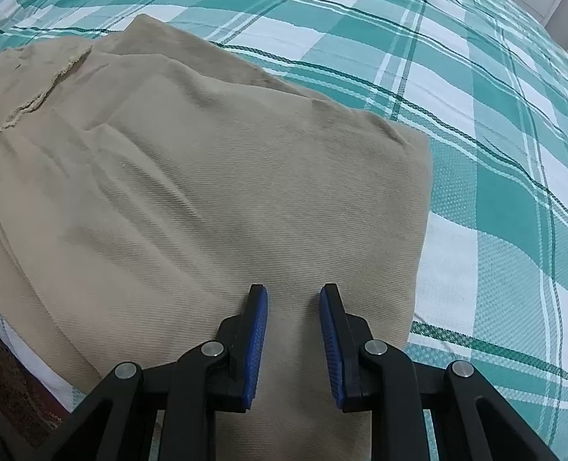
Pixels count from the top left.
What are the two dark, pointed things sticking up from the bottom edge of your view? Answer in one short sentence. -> They are the two fingers of my gripper.
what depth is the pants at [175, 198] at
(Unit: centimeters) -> 13.5 cm
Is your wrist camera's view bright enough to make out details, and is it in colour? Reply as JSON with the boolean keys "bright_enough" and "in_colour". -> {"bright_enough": true, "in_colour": true}
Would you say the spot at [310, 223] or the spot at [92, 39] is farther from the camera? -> the spot at [92, 39]
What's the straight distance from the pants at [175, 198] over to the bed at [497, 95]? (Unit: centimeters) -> 35.7 cm
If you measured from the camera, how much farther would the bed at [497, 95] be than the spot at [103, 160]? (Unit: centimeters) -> 10.3 cm
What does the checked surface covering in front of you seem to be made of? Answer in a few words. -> Woven fabric, probably cotton
